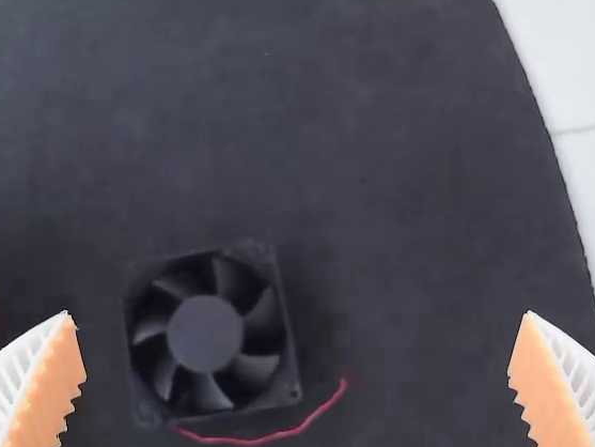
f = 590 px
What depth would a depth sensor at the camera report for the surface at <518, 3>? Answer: Close to 42.6 centimeters.
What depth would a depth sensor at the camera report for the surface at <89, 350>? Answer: Close to 34.2 centimeters.
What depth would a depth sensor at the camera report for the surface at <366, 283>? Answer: Close to 35.4 centimeters.
